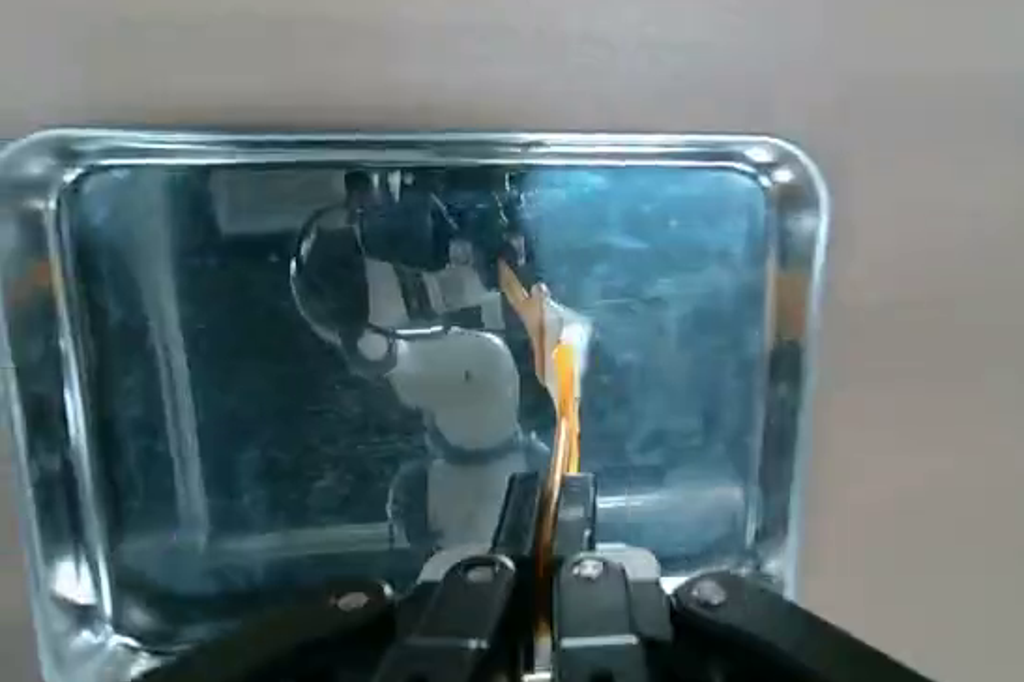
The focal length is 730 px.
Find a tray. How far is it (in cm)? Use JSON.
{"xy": [223, 454], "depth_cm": 25.7}
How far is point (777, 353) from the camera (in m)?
0.285
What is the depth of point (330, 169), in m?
0.243
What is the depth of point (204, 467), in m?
0.257
